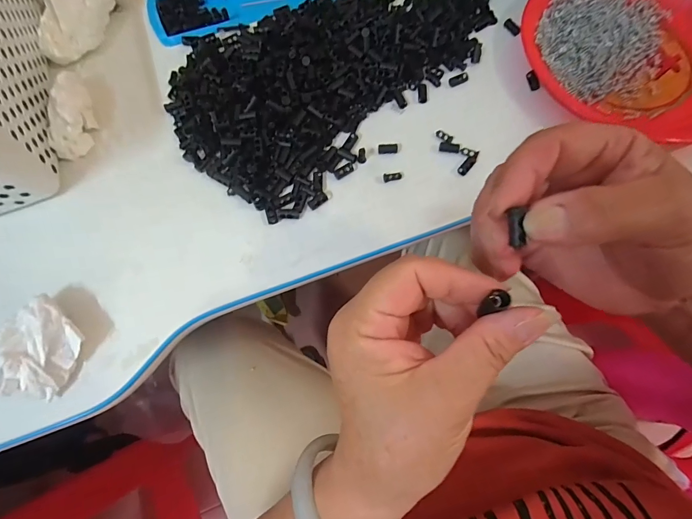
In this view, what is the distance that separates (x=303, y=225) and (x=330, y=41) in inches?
7.69

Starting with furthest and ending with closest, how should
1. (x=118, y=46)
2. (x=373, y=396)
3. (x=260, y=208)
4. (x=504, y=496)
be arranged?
1. (x=118, y=46)
2. (x=260, y=208)
3. (x=504, y=496)
4. (x=373, y=396)

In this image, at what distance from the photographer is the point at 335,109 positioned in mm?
335

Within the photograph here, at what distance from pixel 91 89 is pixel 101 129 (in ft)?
0.169

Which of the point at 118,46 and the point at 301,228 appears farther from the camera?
the point at 118,46

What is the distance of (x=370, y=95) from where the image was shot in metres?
0.342

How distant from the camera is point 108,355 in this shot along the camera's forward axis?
0.281 meters

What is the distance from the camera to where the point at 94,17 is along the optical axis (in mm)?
379

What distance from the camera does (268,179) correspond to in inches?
12.47

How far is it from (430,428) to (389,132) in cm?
27.9

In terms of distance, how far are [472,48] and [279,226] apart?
0.895 feet

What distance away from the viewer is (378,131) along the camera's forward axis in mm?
342

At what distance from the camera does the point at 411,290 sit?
0.148 m

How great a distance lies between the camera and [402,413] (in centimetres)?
13.9

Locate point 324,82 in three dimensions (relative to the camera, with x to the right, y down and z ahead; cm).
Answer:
(-2.1, -17.2, 34.3)

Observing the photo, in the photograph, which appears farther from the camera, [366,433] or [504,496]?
[504,496]

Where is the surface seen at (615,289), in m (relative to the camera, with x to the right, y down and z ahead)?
(0.130, 0.014, 0.171)

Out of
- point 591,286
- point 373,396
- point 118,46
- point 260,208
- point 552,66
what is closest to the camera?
point 373,396

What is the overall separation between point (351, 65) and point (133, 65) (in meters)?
0.232

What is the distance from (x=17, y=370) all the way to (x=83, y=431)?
0.527 metres

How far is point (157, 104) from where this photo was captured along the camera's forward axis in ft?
1.185

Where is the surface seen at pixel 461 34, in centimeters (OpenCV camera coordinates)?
(12.0, -23.3, 36.6)

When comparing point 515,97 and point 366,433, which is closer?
point 366,433
